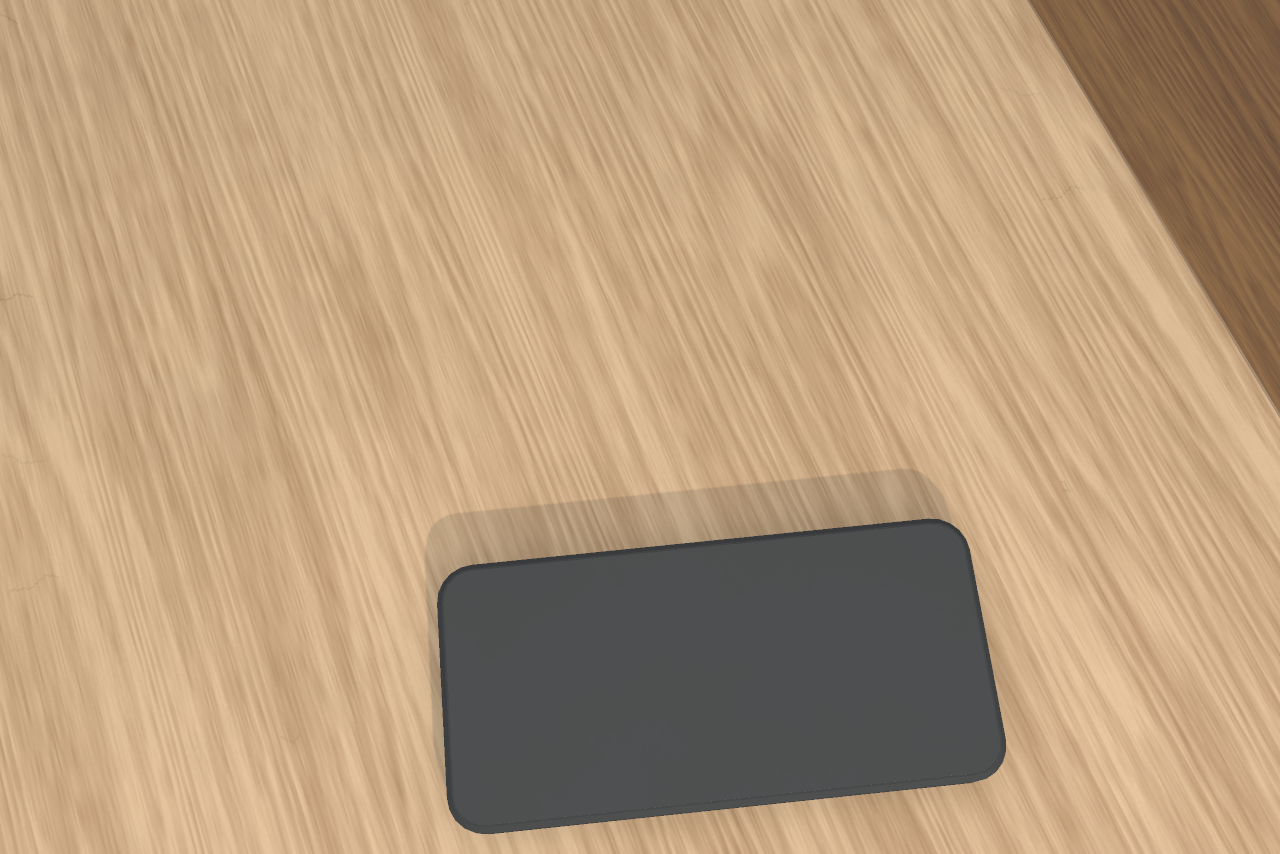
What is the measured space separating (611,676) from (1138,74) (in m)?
1.27

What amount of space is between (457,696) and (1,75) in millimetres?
248

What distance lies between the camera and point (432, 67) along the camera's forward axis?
1.330ft

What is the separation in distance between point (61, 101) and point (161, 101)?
0.103 ft

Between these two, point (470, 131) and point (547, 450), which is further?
point (470, 131)

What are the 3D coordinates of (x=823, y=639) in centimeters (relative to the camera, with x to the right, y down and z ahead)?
(4.8, 5.6, 33.7)

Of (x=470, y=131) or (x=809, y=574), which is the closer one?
(x=809, y=574)

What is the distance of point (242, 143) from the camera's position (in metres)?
0.40

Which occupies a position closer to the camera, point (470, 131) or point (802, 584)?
point (802, 584)

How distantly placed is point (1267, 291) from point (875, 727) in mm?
1152

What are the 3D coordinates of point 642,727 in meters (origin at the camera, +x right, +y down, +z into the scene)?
(0.001, 0.077, 0.330)

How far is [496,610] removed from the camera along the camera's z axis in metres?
0.34

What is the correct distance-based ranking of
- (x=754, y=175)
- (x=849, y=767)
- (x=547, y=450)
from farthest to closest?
(x=754, y=175), (x=547, y=450), (x=849, y=767)

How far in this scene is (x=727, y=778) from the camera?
326 mm

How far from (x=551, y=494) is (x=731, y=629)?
0.06 m

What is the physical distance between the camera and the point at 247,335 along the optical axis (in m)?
0.38

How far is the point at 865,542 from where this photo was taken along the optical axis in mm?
346

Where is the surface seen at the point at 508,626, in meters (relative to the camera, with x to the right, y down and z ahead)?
(-0.035, 0.052, 0.339)

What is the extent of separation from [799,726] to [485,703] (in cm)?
8.1

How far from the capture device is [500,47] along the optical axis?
0.41 meters

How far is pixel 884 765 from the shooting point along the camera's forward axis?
32.7 centimetres

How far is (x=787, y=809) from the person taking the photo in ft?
1.09

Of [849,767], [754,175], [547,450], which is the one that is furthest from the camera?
[754,175]
